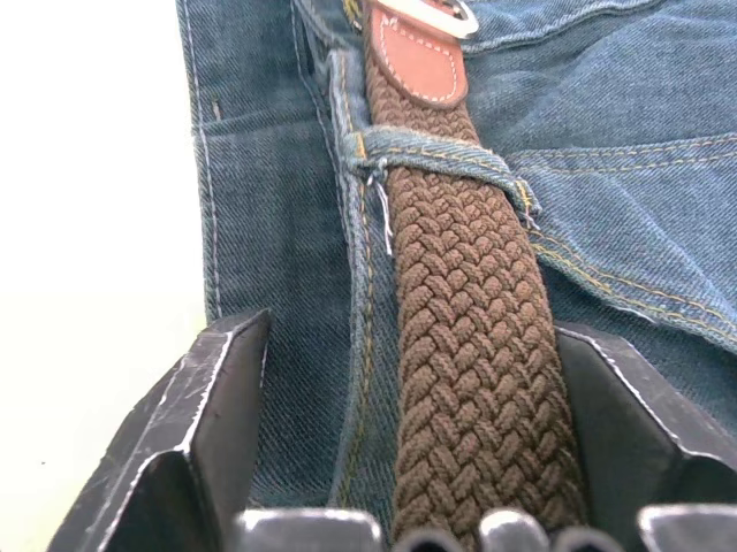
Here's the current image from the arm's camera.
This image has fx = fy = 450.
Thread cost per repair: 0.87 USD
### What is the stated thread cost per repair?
The stated thread cost is 0.87 USD per repair.

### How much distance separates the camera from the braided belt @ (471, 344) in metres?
0.081 meters

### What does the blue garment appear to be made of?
It appears to be made of denim.

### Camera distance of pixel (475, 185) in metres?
0.103 meters

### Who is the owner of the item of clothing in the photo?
The photo cannot show that.

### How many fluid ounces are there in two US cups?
16 US fluid ounces.

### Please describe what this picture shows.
A brown braided belt with a leather tab and a metal buckle is threaded through a loop on blue denim clothing, with dark gripper fingers visible at the lower edge.

